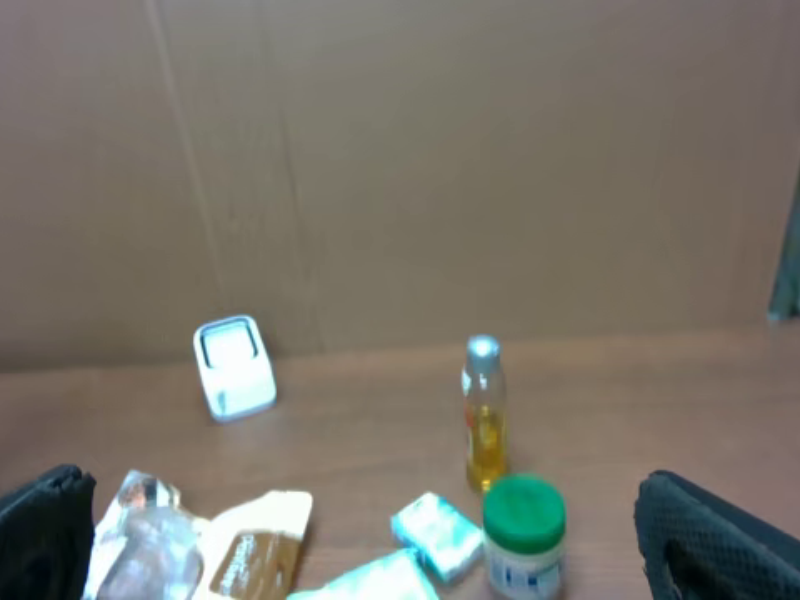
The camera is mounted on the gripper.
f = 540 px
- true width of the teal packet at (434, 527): 5.3 cm
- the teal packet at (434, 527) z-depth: 49.0 cm
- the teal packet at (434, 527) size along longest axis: 7.9 cm
